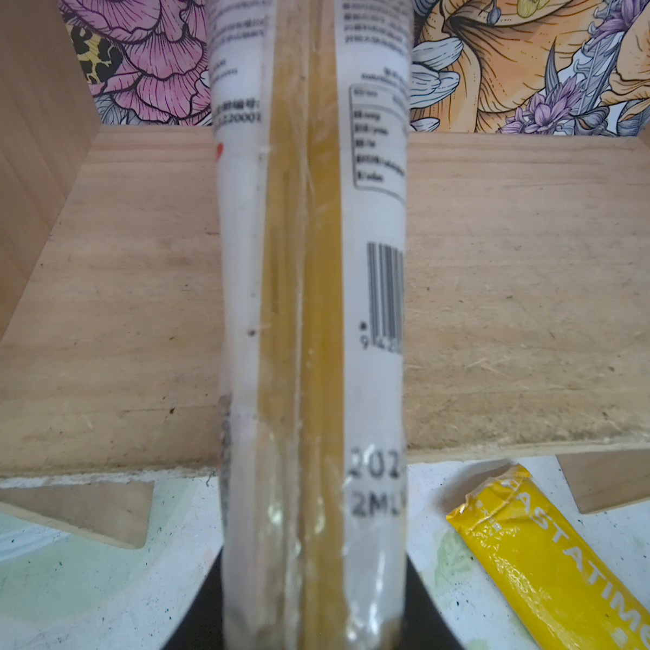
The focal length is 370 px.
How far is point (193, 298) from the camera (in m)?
0.161
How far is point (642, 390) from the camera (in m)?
0.148
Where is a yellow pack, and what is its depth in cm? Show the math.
Location: (576, 608)
Edge pixels: (520, 617), (595, 553)
Apparent span = √((595 − 520)² + (617 − 553)²) = 99 px
Actual span ≈ 7.5 cm
Distance = focal length × actual span / apparent span = 370 × 7.5 / 99 = 28.0 cm
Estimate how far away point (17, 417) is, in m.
0.128
